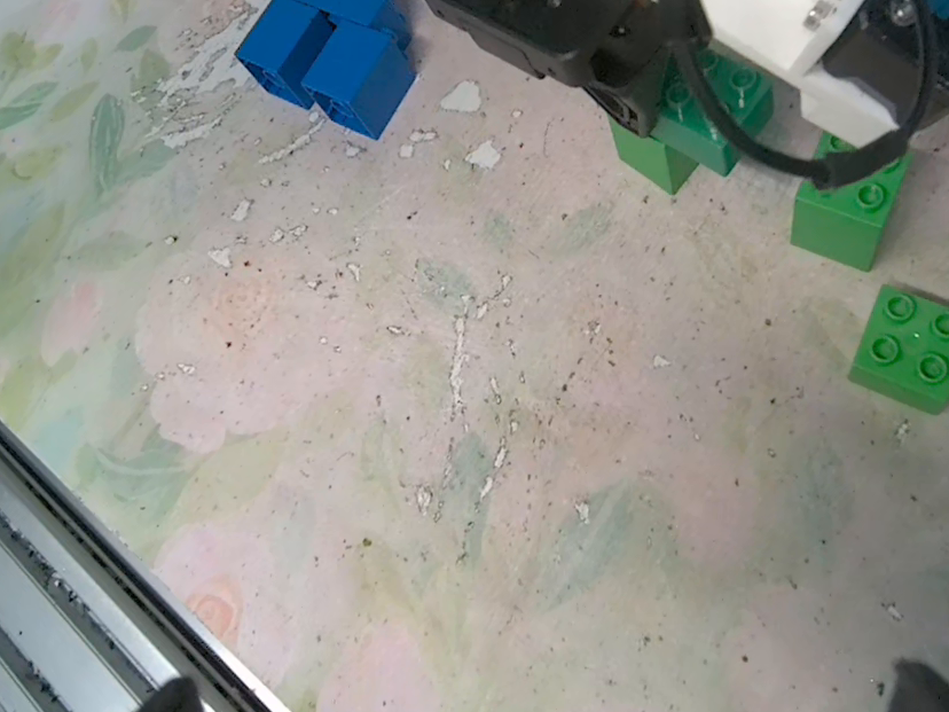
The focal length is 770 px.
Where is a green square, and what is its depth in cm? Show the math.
Location: (917, 334)
Edge pixels: (894, 398), (930, 300)
Span in the image = sqrt((930 - 894)**2 + (398 - 300)**2) = 104 px
Real span ~ 3.5 cm
Distance from the camera = focal length * real span / span in the image = 770 * 3.5 / 104 = 25.9 cm
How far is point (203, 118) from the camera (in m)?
0.43
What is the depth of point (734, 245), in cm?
31.8
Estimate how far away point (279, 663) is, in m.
0.31
